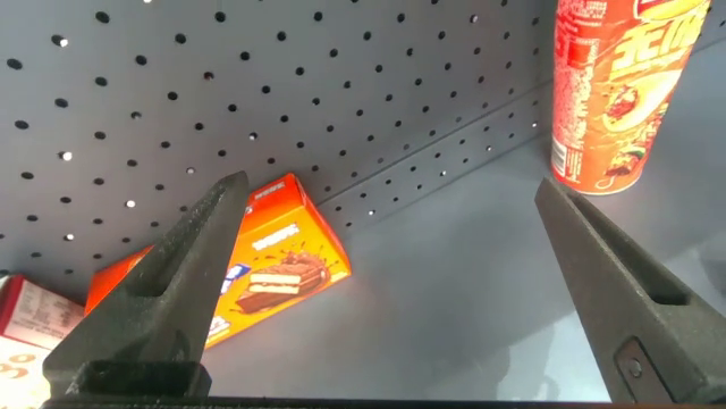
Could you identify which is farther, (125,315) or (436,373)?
(436,373)

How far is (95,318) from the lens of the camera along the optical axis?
0.072 meters

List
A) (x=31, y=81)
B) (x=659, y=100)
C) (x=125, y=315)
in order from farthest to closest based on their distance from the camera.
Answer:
(x=659, y=100) → (x=31, y=81) → (x=125, y=315)

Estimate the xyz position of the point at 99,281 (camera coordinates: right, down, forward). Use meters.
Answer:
(-0.195, 0.054, 0.271)

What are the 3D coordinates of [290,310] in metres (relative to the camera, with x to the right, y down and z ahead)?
(-0.063, 0.089, 0.322)

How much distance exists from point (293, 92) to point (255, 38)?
41 millimetres

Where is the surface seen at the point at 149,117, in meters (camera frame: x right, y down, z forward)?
(-0.127, -0.054, 0.218)

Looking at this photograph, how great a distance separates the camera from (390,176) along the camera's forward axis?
1.052 feet

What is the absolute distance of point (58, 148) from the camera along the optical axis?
0.210m

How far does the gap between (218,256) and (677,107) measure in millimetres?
410

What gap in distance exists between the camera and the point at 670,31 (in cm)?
20.3

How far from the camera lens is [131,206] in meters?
0.252

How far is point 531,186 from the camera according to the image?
32.7 centimetres

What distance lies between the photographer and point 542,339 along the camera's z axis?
249mm

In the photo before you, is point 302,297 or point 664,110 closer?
point 664,110

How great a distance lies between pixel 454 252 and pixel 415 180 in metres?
0.073

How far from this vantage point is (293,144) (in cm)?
26.7

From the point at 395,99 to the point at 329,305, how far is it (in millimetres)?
175

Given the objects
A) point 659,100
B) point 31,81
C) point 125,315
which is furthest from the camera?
point 659,100

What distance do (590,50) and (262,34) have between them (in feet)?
0.621

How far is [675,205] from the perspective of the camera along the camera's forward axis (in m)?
0.280

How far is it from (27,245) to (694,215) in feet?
1.535

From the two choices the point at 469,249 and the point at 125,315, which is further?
the point at 469,249
